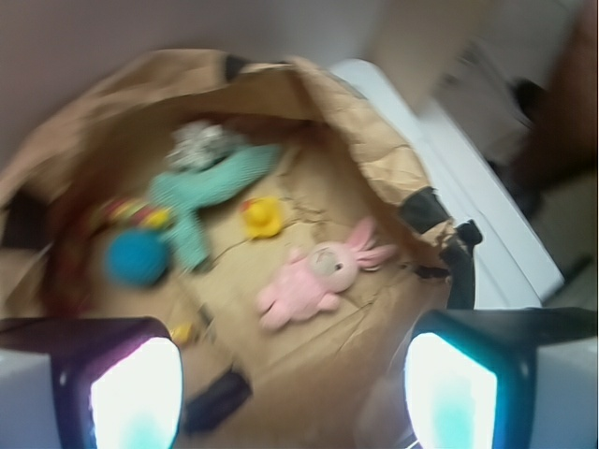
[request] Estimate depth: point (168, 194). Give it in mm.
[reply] About 213 millimetres from the camera.
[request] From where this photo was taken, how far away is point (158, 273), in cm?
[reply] Looks like 21.9 centimetres.
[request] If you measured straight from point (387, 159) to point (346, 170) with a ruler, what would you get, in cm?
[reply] It comes to 9.5 centimetres.
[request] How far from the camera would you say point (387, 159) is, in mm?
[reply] Roughly 166 millimetres.
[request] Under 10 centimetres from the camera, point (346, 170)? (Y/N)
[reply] N.
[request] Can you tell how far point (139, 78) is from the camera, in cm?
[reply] Maybe 18.4 centimetres.
